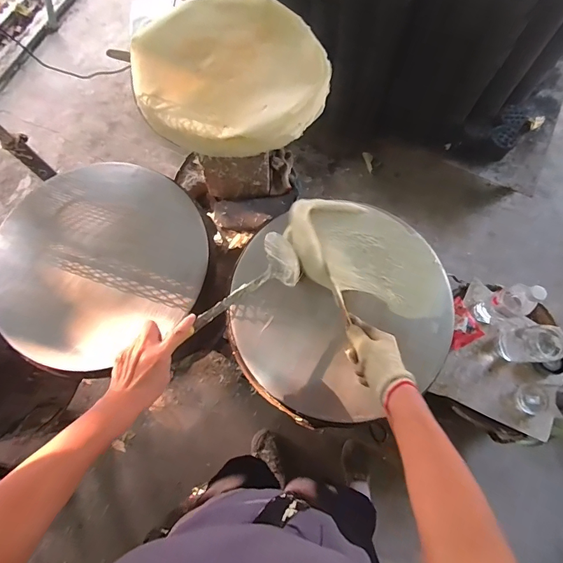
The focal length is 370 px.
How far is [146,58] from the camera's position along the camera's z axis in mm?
732

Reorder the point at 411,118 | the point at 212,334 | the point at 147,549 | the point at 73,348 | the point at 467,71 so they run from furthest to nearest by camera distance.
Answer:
the point at 411,118 → the point at 467,71 → the point at 212,334 → the point at 73,348 → the point at 147,549

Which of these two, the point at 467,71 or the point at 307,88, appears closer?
the point at 307,88

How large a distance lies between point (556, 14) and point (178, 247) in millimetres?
1277

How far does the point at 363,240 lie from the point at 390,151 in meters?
1.03

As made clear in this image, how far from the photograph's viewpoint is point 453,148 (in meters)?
1.48

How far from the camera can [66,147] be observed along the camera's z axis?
1.61m

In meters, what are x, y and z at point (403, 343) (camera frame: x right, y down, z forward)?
(0.216, 0.109, 0.660)

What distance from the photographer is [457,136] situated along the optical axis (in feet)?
4.74

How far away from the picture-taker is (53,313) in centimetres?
66.8

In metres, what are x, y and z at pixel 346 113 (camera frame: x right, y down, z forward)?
(0.276, -0.709, 1.537)

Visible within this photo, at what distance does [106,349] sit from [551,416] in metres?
1.00

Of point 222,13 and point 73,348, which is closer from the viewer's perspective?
point 73,348

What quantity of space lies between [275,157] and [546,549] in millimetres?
1664

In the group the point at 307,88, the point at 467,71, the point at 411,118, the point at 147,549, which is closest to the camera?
the point at 147,549

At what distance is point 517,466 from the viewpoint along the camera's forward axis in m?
1.46

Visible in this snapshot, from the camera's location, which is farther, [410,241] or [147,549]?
[410,241]

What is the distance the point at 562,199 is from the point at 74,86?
2.35 meters

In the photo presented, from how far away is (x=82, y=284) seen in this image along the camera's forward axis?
67.8cm

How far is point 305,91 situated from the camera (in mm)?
729

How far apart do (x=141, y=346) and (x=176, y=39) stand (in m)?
0.64

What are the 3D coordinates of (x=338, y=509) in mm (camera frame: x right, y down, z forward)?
(149, 591, 991)

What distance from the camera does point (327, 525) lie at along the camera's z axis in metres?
0.49
